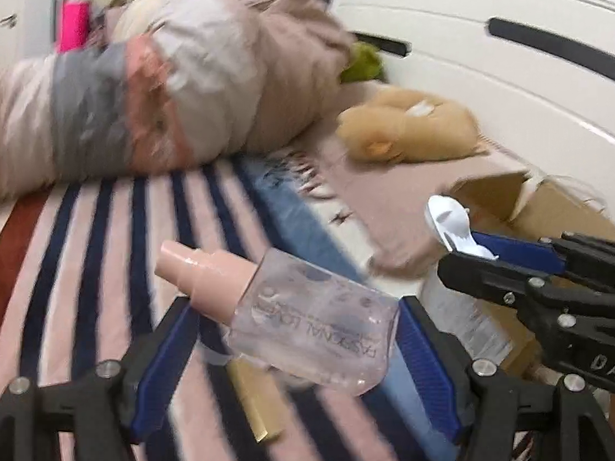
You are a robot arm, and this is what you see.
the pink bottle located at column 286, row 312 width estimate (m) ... 0.036
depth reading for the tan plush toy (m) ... 0.559
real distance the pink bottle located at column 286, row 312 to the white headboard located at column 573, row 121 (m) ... 0.751
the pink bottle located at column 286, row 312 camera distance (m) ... 0.102
